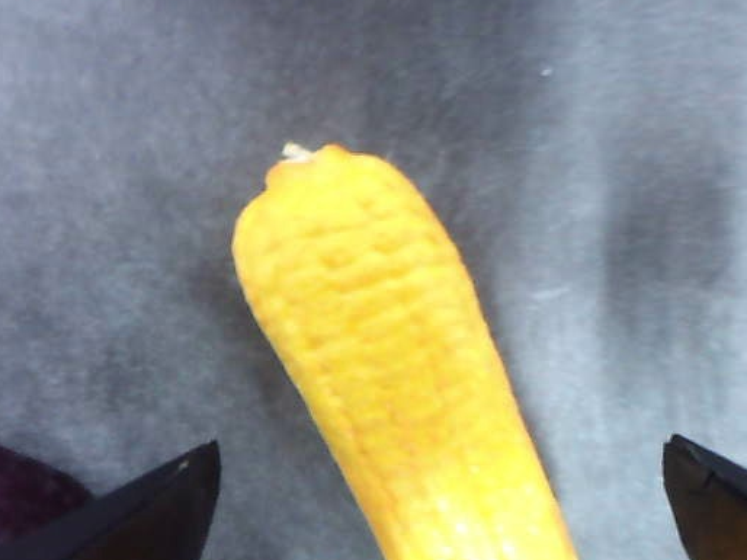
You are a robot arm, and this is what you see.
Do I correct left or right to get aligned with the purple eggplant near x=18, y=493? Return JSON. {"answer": "left"}
